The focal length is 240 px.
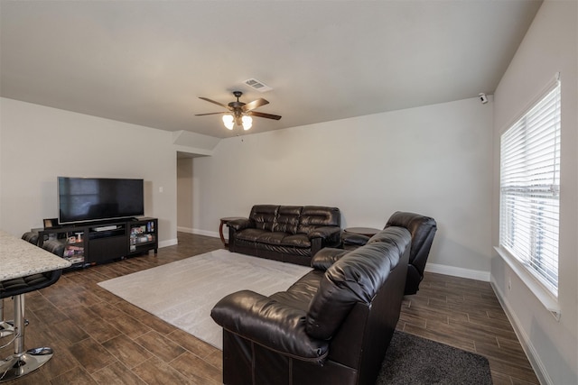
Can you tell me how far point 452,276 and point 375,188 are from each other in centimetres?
175

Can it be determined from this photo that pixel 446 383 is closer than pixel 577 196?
No

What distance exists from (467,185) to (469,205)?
0.97 feet

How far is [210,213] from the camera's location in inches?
264

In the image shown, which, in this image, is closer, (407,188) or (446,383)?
(446,383)

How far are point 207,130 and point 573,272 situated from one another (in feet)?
18.6

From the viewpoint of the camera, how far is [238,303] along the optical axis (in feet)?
4.73

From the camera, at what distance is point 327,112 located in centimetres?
421

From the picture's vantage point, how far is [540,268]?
183cm

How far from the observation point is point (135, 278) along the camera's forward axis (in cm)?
350

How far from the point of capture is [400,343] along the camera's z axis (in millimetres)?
2076

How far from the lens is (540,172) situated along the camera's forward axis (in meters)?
1.85

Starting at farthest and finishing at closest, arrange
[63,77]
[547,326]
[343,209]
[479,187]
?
[343,209] > [479,187] > [63,77] > [547,326]

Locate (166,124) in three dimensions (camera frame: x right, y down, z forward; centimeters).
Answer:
(-252, -140, 501)

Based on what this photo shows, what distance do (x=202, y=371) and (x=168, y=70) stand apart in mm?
2891

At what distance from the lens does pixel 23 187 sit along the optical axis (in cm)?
372

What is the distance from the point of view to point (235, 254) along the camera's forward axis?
4.76 meters

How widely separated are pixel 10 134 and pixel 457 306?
21.1ft

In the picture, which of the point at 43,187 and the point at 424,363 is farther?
the point at 43,187

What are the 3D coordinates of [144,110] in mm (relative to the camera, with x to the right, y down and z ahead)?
(-2431, -1378, 4074)

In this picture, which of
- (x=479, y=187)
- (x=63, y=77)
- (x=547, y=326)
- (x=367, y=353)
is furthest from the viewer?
(x=479, y=187)

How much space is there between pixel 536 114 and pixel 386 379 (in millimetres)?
2343

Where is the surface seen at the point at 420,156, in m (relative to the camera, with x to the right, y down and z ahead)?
(2.13, -0.58, 3.93)
